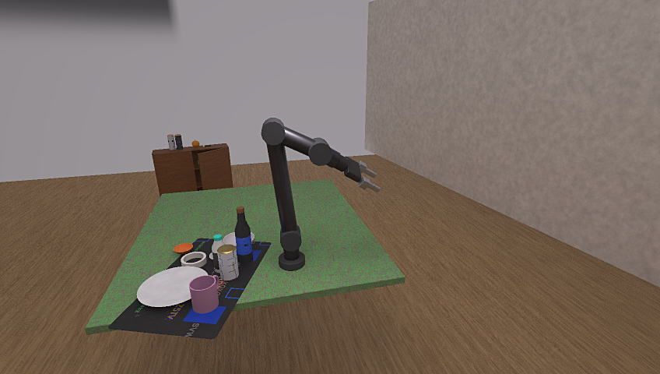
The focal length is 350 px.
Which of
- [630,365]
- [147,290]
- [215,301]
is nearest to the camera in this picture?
[215,301]

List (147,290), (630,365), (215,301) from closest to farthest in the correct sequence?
(215,301) < (147,290) < (630,365)

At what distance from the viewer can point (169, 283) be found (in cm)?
126.3

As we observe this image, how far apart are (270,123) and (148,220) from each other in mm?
1036

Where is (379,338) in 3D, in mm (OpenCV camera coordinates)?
(305, 933, 2138)

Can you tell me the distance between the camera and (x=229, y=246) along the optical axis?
1.274 m

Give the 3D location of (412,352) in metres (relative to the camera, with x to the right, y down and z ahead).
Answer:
(0.481, 0.970, 2.033)

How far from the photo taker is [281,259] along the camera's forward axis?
4.423 ft

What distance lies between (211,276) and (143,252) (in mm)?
515

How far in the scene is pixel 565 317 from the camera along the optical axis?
90.40 inches

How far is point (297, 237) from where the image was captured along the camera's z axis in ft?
4.254

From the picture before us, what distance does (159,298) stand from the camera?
1.181 meters

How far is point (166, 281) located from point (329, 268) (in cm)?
60.6

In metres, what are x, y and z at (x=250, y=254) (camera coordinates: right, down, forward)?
(-0.319, 0.269, 1.387)

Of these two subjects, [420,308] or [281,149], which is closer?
[281,149]

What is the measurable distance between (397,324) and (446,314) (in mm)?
358

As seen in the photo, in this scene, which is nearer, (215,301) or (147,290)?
(215,301)

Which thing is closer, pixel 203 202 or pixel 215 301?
pixel 215 301

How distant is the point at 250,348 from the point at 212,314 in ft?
3.654

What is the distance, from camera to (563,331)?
2179 mm

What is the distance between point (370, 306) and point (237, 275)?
1.376 metres

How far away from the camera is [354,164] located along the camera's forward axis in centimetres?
127.3

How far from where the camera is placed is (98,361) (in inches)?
78.55
